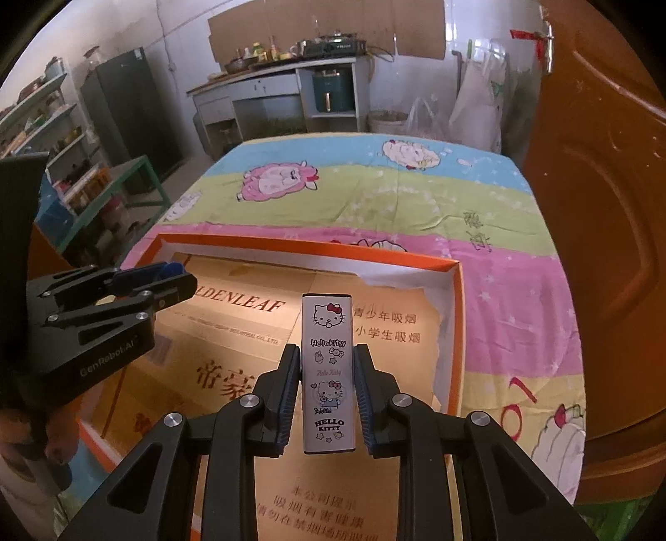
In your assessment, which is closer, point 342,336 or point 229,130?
point 342,336

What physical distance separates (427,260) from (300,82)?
59.14 inches

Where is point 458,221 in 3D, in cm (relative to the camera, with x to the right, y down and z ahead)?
(13.7, -6.7, 24.0)

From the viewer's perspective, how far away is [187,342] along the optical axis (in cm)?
18.6

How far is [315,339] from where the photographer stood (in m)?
0.121

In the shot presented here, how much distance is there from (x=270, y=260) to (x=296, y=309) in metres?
0.056

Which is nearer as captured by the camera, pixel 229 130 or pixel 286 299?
pixel 286 299

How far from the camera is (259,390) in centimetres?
8.7

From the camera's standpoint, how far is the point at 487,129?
839 mm

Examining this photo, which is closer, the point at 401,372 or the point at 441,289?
the point at 401,372

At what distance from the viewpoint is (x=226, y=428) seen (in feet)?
0.208

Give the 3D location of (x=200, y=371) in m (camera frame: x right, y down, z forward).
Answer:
(-0.097, 0.066, 0.170)

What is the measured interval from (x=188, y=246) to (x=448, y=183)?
317mm

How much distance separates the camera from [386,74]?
125.7 cm

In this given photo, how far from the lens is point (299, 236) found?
0.250 meters

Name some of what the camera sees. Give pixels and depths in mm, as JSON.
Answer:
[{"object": "slim white Hello Kitty case", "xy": [328, 374], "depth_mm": 114}]

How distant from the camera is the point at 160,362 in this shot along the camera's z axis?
0.177 m

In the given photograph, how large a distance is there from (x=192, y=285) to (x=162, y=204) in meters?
1.630
